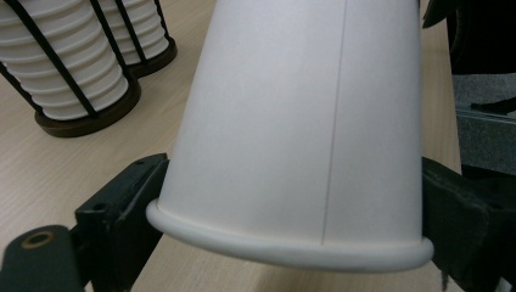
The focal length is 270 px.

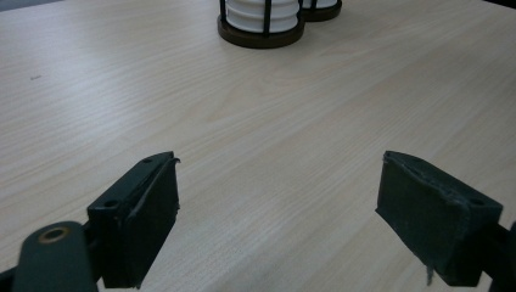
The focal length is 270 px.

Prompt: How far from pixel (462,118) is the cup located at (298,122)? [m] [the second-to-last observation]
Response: 1.267 meters

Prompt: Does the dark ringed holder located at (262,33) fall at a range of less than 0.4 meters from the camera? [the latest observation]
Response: yes

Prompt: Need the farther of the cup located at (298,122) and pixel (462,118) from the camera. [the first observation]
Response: pixel (462,118)

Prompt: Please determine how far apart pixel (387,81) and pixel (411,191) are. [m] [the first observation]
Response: 0.029 meters

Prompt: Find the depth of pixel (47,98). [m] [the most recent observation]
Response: 0.222 meters

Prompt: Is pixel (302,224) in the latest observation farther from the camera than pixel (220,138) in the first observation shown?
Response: yes

